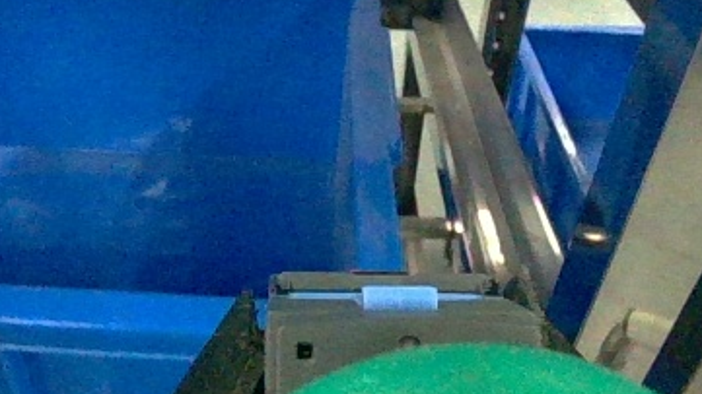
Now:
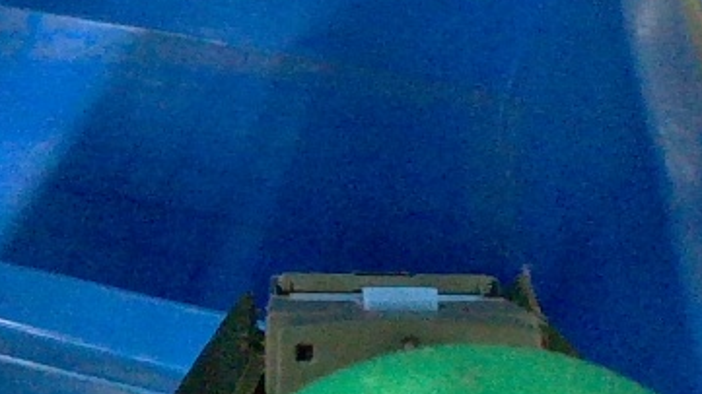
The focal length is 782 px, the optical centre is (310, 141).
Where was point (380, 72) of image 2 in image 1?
[225, 157]
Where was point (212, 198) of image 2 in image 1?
[87, 273]
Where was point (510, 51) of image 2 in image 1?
[324, 125]
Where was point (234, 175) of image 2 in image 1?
[105, 253]
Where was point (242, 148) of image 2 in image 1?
[111, 231]
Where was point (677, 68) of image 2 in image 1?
[379, 108]
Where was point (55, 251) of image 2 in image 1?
out of view
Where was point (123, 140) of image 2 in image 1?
[9, 238]
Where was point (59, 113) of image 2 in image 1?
out of view
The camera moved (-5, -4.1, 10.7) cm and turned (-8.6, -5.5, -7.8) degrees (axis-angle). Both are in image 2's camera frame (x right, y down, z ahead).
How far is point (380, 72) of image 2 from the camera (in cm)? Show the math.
Match in image 1: (225, 157)
Lens distortion: small
With the camera's turn undone = (225, 157) rotated by (8.6, 5.5, 7.8) degrees = (307, 33)
Disparity in x = 307 − 380 = -73 px
Pixels from centre = 307 − 310 = -3 px
Depth = (focal length × move right − pixels from centre × move ahead) ÷ disparity = (782 × (-5) − (-3) × 10.7) ÷ (-73) = (-3910 − (-32.1)) ÷ (-73) = -3877.9 ÷ (-73) = 53.1 cm
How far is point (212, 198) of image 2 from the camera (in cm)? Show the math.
Match in image 1: (87, 273)
Lens distortion: small
With the camera's turn undone = (87, 273) rotated by (8.6, 5.5, 7.8) degrees = (161, 128)
Disparity in y = 128 − 198 = -70 px
Pixels from centre = 128 − 141 = -13 px
Depth = (focal length × move down − pixels from centre × move ahead) ÷ disparity = (782 × (-4.1) − (-13) × 10.7) ÷ (-70) = (-3206.2 − (-139.1)) ÷ (-70) = -3067.1 ÷ (-70) = 43.8 cm
